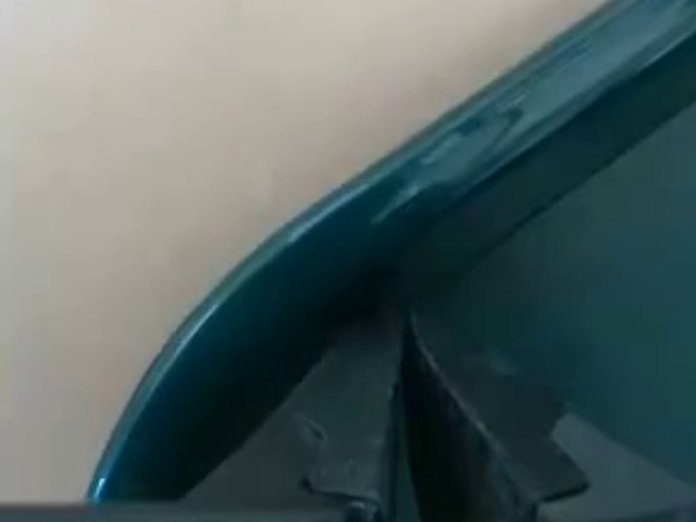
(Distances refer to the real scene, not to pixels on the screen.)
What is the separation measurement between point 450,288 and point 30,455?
66 mm

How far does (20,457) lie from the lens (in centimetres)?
11.4

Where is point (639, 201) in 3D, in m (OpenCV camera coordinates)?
(0.044, -0.009, 0.118)

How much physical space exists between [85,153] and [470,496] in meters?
0.072

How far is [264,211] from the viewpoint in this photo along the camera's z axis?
0.116 metres

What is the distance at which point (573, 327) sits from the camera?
120 mm

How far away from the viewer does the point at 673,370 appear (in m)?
0.125

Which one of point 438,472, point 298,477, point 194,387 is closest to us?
point 298,477

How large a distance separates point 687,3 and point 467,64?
0.105ft

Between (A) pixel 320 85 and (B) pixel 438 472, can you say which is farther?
(A) pixel 320 85

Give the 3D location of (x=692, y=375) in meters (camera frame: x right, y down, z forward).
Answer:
(0.054, 0.018, 0.125)

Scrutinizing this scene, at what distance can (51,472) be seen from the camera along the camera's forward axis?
11.5 centimetres

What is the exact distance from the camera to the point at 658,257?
12.1 centimetres

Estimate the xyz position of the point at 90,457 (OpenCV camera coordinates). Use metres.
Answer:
(-0.038, 0.029, 0.116)

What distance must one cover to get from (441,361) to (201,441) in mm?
39

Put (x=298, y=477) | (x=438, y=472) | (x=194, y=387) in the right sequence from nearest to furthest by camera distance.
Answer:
(x=298, y=477) < (x=438, y=472) < (x=194, y=387)

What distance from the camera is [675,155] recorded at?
0.388 feet

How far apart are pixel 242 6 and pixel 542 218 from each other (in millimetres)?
54

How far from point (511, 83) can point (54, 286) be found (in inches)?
2.82

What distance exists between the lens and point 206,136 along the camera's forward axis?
11.4 centimetres

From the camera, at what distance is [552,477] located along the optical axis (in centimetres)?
6.3

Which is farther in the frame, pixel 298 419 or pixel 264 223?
pixel 264 223

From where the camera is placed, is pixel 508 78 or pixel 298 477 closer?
pixel 298 477
